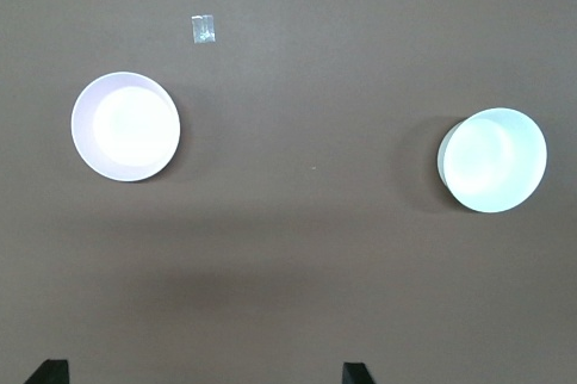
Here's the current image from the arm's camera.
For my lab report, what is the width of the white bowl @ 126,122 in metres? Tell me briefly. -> About 0.121 meters, judging by the image.
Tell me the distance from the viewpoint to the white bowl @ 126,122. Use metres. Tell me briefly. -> Around 0.536 meters.
